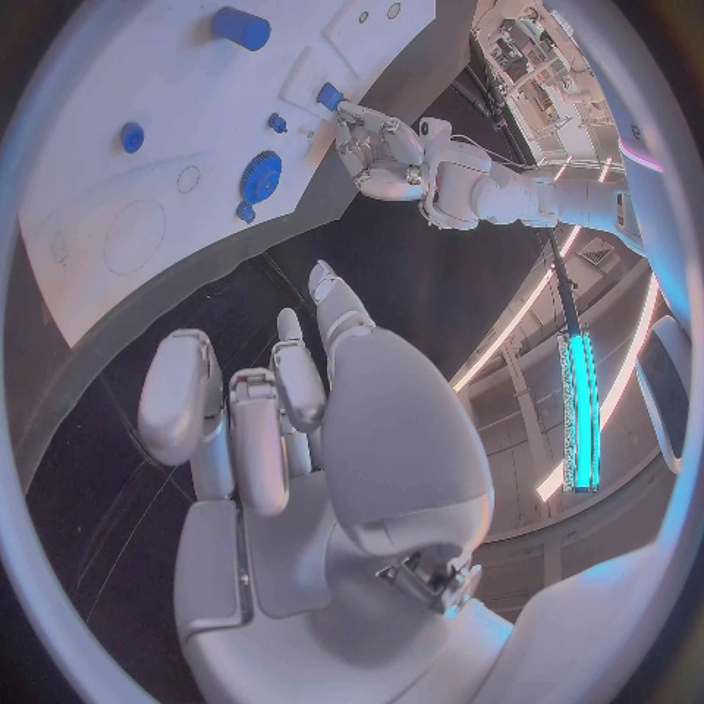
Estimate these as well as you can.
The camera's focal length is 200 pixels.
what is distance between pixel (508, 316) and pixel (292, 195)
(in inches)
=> Approximately 126.0in
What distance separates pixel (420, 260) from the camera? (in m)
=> Approximately 1.006m
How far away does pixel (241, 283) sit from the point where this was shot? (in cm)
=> Approximately 78.7cm
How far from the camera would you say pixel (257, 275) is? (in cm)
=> Approximately 84.6cm
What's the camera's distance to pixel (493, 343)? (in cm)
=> Approximately 208.0cm
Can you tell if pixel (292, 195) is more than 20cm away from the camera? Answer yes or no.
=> Yes
